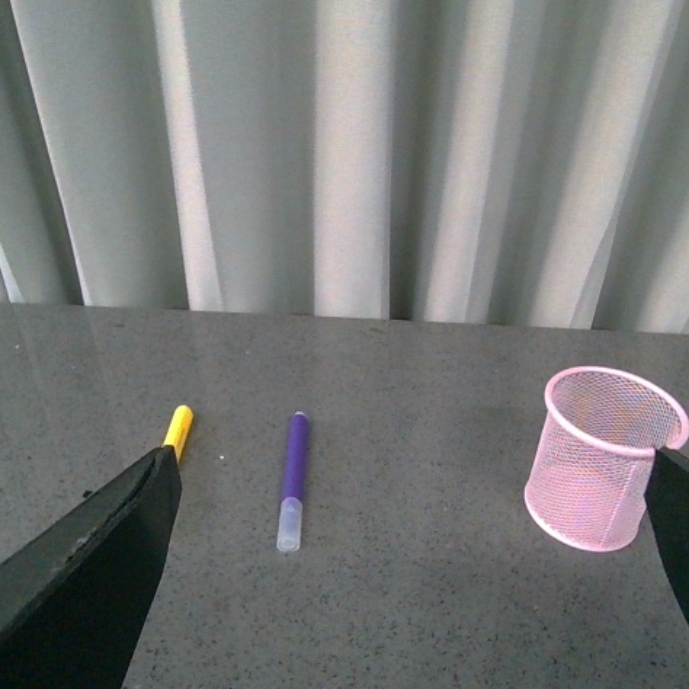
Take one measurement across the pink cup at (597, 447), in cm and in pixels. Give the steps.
Actual size ~ 12.4 cm
Endpoints: (551, 534), (636, 376)
Apparent size = sqrt((636 - 551)**2 + (534 - 376)**2) = 179 px
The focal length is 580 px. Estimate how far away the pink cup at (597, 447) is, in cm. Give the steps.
Distance = focal length * actual size / apparent size = 580 * 12.4 / 179 = 40.2 cm
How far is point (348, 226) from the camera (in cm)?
60.6
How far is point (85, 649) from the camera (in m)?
0.07
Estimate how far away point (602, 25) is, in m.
0.52
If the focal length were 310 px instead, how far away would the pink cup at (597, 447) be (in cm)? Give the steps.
Distance = focal length * actual size / apparent size = 310 * 12.4 / 179 = 21.5 cm
